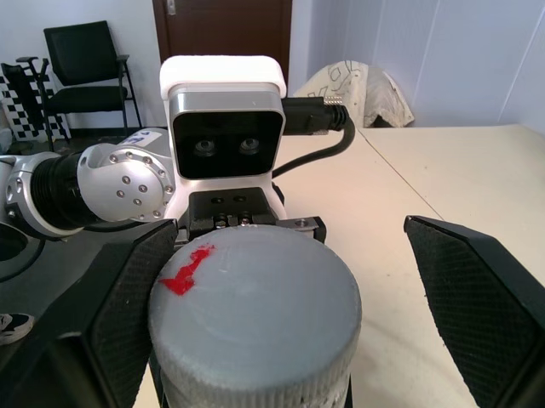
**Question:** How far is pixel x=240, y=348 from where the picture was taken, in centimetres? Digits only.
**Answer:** 6.4

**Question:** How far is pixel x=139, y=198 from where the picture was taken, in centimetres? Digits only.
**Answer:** 25.2

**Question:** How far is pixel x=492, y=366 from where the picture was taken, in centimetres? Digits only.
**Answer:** 6.4

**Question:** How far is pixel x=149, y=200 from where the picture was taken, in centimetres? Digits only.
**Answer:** 25.1

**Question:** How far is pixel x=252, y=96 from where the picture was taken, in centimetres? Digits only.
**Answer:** 12.4

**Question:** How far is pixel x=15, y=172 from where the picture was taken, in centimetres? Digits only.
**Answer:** 25.1

